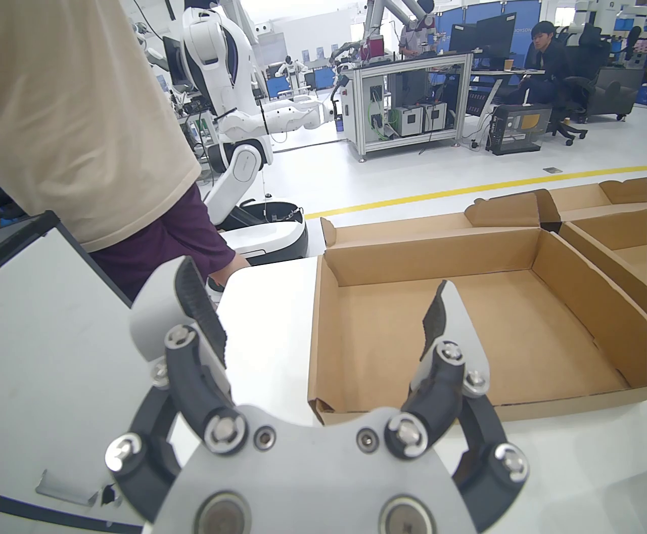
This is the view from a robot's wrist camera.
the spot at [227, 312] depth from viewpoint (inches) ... 15.7
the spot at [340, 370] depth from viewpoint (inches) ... 10.9
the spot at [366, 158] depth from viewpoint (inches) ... 114.1
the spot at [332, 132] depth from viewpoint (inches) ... 157.4
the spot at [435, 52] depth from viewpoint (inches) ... 97.5
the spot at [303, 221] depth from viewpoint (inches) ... 59.8
